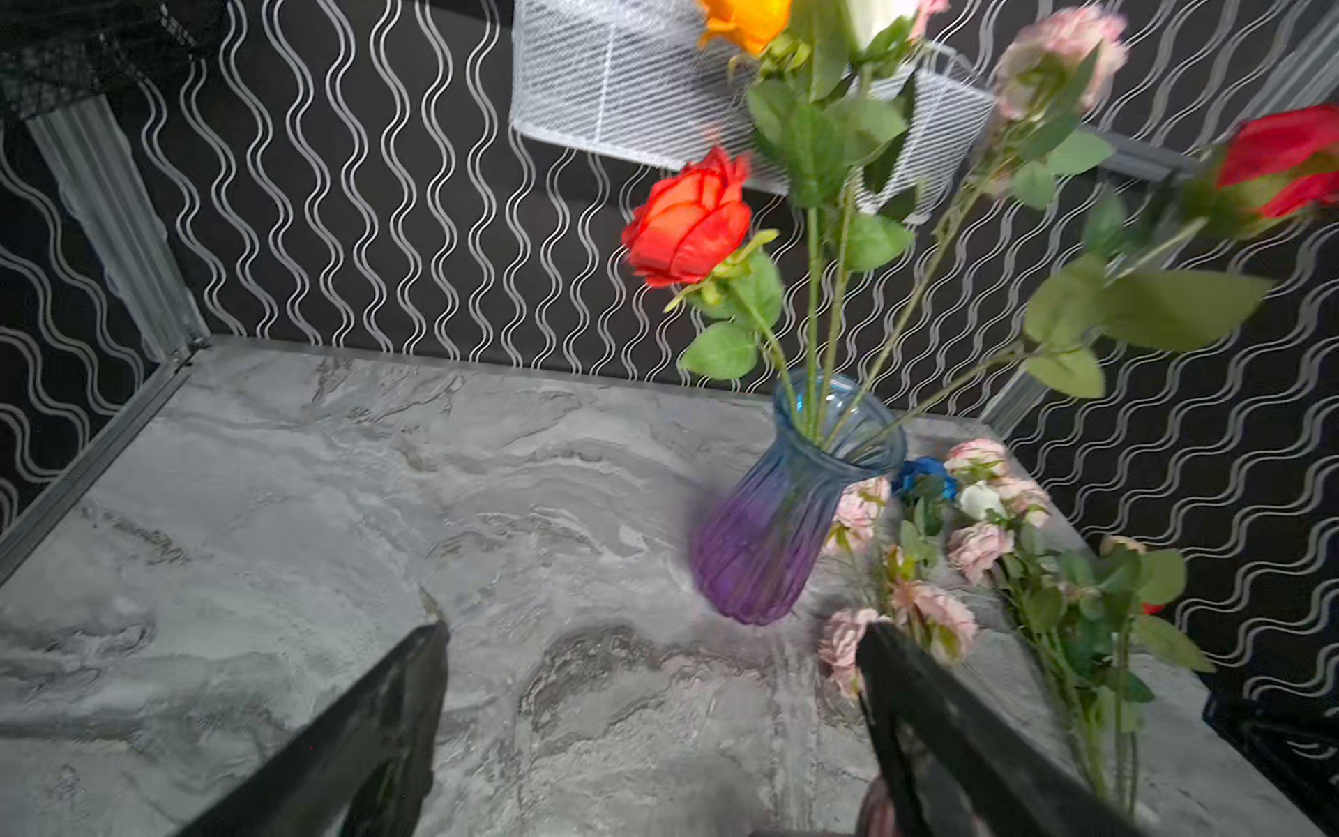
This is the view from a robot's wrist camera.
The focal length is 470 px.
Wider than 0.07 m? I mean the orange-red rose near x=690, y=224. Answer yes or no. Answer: No.
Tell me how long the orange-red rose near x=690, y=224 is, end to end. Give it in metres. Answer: 0.08 m.
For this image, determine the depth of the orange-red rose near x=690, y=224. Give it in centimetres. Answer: 25 cm.
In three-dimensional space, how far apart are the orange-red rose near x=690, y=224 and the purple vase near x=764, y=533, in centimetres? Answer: 25 cm.
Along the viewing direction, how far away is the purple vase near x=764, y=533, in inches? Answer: 15 in.
